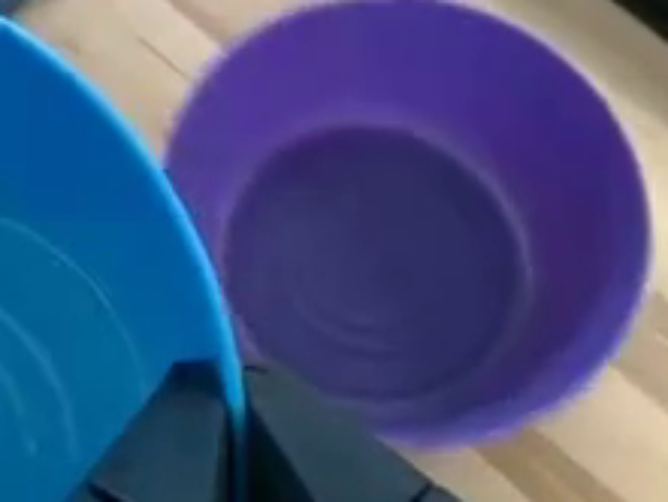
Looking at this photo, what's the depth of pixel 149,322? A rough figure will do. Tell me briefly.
Seen from the camera, pixel 149,322 lies at a depth of 12 centimeters.
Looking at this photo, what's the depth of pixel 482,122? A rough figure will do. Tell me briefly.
Seen from the camera, pixel 482,122 lies at a depth of 29 centimeters.
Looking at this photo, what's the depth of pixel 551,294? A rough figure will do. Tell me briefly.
Seen from the camera, pixel 551,294 lies at a depth of 28 centimeters.
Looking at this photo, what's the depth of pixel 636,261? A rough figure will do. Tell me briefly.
Seen from the camera, pixel 636,261 lies at a depth of 25 centimeters.
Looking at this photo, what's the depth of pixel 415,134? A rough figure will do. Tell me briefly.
Seen from the camera, pixel 415,134 lies at a depth of 30 centimeters.
